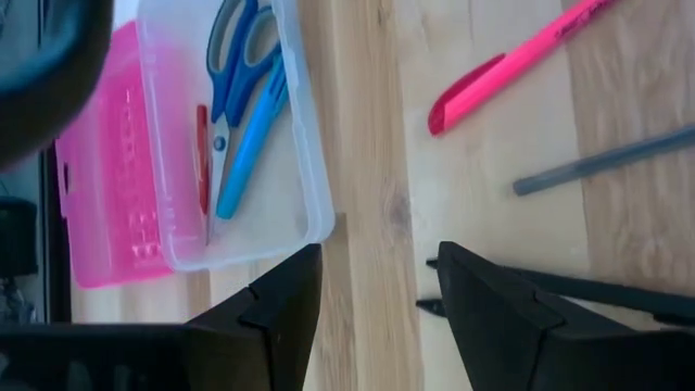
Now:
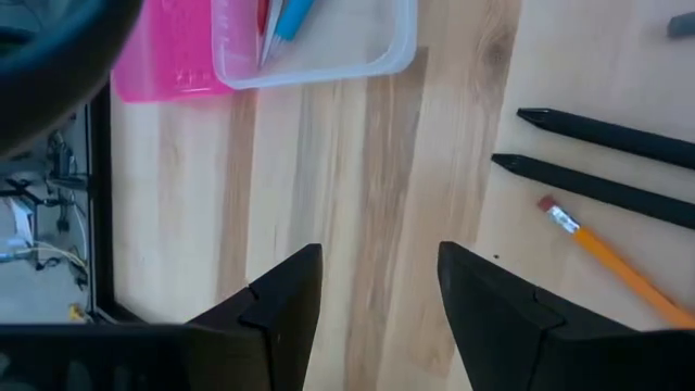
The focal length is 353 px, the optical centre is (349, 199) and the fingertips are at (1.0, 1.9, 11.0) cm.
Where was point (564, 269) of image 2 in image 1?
out of view
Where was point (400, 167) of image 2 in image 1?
[344, 320]
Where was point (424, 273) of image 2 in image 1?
out of view
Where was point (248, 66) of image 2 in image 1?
[195, 244]
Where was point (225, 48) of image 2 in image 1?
[173, 235]
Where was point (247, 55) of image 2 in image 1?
[194, 235]
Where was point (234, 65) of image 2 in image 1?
[182, 247]
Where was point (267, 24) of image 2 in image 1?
[209, 204]
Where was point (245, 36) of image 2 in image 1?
[191, 219]
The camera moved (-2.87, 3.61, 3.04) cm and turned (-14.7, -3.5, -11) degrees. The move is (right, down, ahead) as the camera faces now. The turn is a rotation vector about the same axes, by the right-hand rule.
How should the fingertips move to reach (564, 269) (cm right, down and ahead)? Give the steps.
In image 1: out of view, so can't triangulate
Estimated depth ≈ 17.1 cm
Right of the camera = (x − centre x) × depth ÷ focal length = (564 − 349) × 17.1 ÷ 353 = 10.4 cm
Down from the camera = (y − centre y) × depth ÷ focal length = (269 − 199) × 17.1 ÷ 353 = 3.4 cm
From the fingertips = (right, down, depth) − fingertips = (10.4, 3.4, 17.1) − (1.0, 1.9, 11.0) = (9.4, 1.5, 6.1) cm
Between the fingers? no
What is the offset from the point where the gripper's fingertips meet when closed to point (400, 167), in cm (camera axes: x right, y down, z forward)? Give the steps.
In image 1: (344, 320)
Lens distortion: small
Corrected for the turn = (344, 320) rotated by (14.7, 3.5, 11) degrees = (352, 225)
Parallax in y = 225 − 167 = 58 px
Pixels from centre = 225 − 199 = 26 px
Depth = (focal length × move down − pixels from centre × move ahead) ÷ parallax = (353 × 3.61 − 26 × 3.04) ÷ 58 = (1274.33 − 79.04) ÷ 58 = 1195.29 ÷ 58 = 20.6 cm
Right of the camera = (x − centre x) × depth ÷ focal length = (400 − 349) × 20.6 ÷ 353 = 3.0 cm
Down from the camera = (y − centre y) × depth ÷ focal length = (167 − 199) × 20.6 ÷ 353 = -1.9 cm
From the fingertips = (right, down, depth) − fingertips = (3.0, -1.9, 20.6) − (1.0, 1.9, 11.0) = (2.0, -3.8, 9.6) cm
Between the fingers? no
